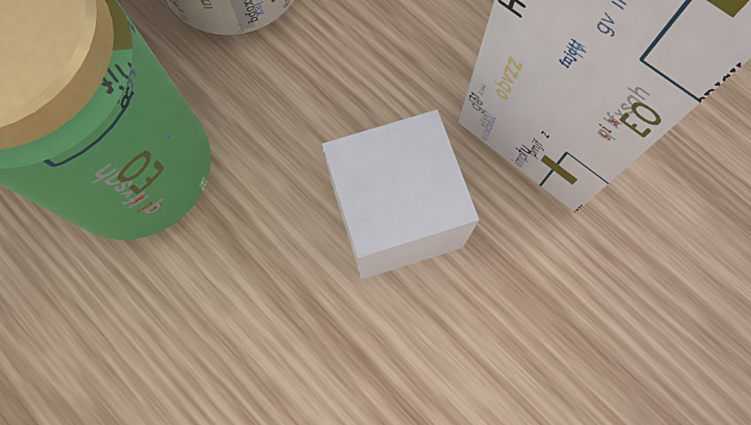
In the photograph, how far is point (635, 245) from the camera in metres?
0.258

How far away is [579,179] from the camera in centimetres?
23.6

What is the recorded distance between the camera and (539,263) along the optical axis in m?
0.256

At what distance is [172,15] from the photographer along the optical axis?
0.290 metres

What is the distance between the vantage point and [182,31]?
288mm

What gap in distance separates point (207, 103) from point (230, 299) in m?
0.092

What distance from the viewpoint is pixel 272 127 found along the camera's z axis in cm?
27.4

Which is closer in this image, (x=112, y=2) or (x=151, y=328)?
(x=112, y=2)

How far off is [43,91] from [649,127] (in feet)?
0.555

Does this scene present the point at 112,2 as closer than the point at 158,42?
Yes

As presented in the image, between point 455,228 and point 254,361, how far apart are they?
0.099m

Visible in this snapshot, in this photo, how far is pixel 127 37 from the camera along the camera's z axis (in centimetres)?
18.1

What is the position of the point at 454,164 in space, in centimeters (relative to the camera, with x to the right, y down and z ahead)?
(2.9, -1.8, 22.0)

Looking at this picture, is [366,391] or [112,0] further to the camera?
[366,391]

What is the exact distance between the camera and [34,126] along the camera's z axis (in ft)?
0.525

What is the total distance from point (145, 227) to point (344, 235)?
8.1cm

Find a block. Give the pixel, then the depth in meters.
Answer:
(400, 193), 0.217 meters

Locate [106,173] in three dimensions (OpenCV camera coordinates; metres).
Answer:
(-0.086, -0.012, 0.194)
